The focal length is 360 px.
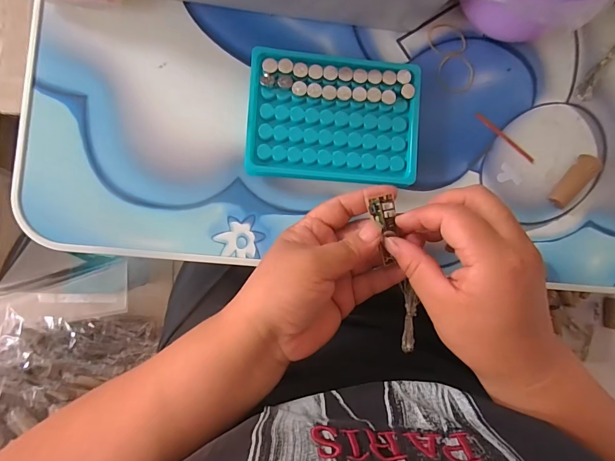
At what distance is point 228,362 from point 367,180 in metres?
0.168

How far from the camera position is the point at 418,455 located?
184 mm

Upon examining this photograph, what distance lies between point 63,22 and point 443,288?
333 millimetres

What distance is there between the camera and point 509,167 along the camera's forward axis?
1.032 feet

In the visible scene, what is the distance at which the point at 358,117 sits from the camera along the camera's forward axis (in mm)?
287

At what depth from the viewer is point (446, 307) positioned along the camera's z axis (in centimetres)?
21.9

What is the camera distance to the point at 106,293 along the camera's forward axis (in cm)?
64.9

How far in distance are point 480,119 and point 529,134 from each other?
0.048m

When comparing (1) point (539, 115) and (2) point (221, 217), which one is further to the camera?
(1) point (539, 115)

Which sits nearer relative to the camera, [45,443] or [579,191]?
[45,443]

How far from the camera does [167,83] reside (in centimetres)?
28.5

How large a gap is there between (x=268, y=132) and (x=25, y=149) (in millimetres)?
181

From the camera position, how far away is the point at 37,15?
27.6cm

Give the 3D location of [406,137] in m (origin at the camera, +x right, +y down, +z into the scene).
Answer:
(0.079, -0.075, 0.291)

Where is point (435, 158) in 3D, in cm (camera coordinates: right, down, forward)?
(10.7, -6.0, 30.4)

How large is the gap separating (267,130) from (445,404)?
22.4cm

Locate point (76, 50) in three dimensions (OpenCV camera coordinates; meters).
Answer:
(-0.175, -0.136, 0.277)

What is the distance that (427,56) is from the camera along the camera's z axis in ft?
1.014

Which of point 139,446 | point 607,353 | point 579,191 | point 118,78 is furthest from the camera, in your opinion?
point 607,353

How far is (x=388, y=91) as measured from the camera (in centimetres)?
28.3

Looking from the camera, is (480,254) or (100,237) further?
(100,237)

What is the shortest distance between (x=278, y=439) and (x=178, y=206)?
0.181 metres

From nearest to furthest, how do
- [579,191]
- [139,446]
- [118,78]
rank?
1. [139,446]
2. [118,78]
3. [579,191]
